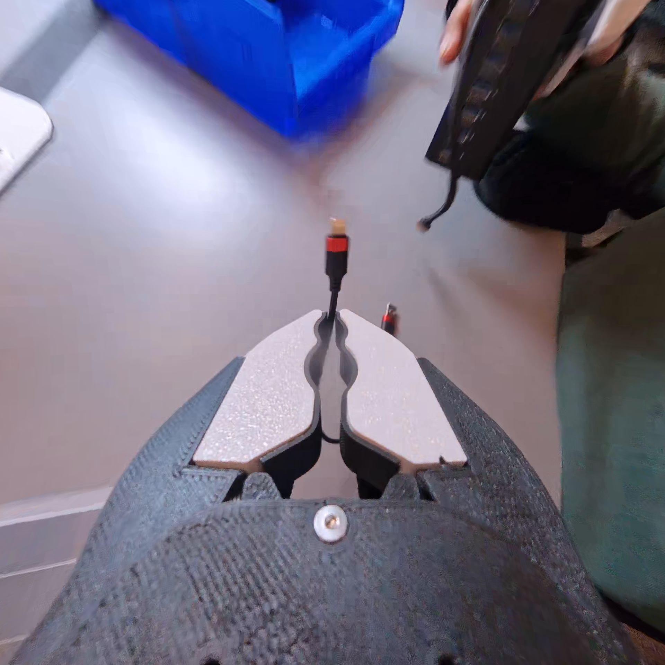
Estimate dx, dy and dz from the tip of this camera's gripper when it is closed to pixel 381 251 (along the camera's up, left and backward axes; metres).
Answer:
(0.074, -0.050, -0.143)

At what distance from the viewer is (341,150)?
313 mm

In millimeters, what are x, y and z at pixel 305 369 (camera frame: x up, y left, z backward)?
(-12, 9, -91)

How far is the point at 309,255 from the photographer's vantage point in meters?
0.271

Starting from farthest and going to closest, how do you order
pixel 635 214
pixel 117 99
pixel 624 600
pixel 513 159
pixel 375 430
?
pixel 635 214, pixel 513 159, pixel 117 99, pixel 624 600, pixel 375 430

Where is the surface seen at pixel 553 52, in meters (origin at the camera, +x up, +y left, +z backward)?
(0.170, -0.134, -0.169)

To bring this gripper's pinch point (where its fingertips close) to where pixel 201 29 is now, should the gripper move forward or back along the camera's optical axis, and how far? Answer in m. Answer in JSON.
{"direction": "forward", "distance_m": 0.106}

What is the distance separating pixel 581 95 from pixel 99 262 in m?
0.478

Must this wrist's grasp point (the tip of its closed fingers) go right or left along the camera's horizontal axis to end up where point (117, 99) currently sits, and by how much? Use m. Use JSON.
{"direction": "left", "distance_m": 0.214}

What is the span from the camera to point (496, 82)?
0.187m

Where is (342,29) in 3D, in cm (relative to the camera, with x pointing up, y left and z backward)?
(38.5, -1.3, -35.5)

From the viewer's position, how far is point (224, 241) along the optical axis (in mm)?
259

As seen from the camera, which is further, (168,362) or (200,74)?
(200,74)

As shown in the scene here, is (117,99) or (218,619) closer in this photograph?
(218,619)

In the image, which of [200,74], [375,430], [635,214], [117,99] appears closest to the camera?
[375,430]

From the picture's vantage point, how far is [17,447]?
7.54 inches

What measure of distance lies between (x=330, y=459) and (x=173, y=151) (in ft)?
1.064

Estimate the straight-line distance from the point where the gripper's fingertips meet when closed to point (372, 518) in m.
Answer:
0.103

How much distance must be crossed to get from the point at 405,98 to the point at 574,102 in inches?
7.08

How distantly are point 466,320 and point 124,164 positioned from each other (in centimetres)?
36.2

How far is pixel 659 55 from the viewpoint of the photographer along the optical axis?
2.000 m

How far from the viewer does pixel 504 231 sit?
1.061 ft

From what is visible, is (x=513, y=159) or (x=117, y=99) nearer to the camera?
(x=117, y=99)

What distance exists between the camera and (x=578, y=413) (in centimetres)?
25.9

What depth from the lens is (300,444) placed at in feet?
0.225

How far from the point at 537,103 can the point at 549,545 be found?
1.355 ft

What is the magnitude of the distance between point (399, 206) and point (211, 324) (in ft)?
0.754
